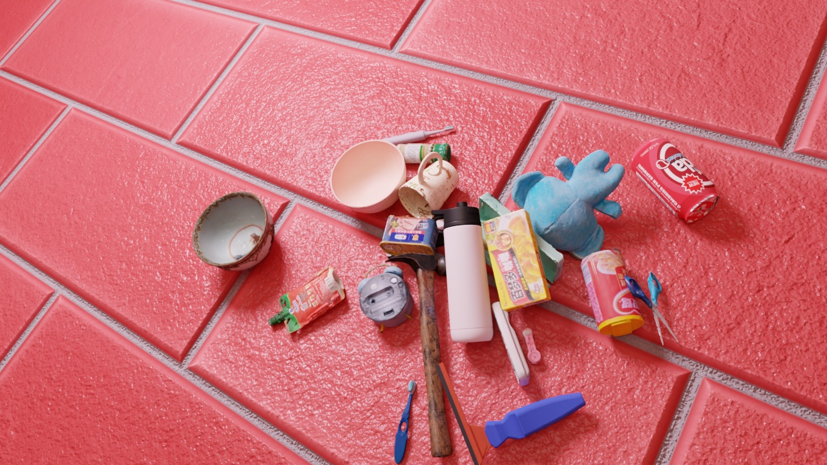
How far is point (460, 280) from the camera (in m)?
0.95
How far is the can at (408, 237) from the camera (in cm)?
106.1
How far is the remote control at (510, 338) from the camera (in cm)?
94.2
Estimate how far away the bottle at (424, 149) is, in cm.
116.2
